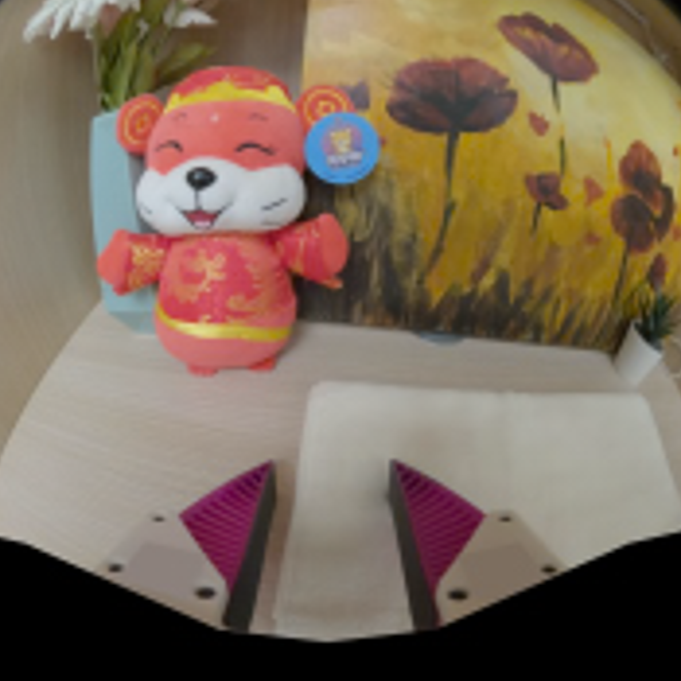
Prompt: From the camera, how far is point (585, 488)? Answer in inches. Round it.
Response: Around 7 inches.

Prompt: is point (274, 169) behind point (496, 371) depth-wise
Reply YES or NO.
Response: NO.

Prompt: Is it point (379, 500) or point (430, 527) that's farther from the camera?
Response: Point (379, 500).

